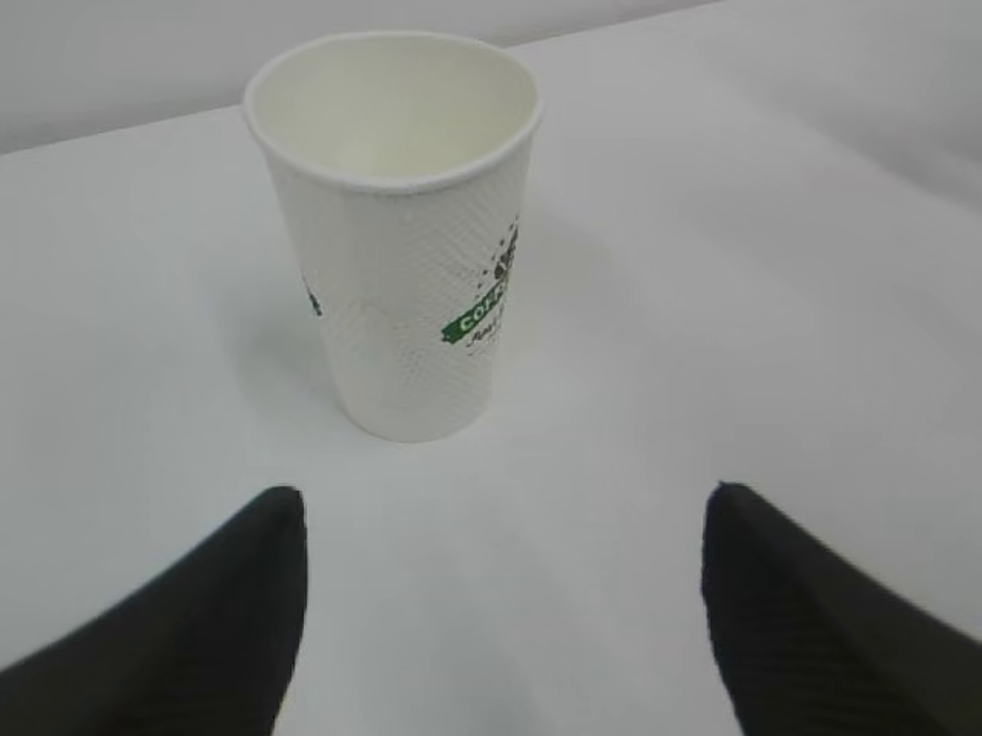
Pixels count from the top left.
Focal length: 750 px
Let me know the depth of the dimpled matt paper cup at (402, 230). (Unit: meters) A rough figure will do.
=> 0.19 m
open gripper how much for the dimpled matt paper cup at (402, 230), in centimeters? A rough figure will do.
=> 7 cm
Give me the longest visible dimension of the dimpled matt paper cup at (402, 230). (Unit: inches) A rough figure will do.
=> 5 in
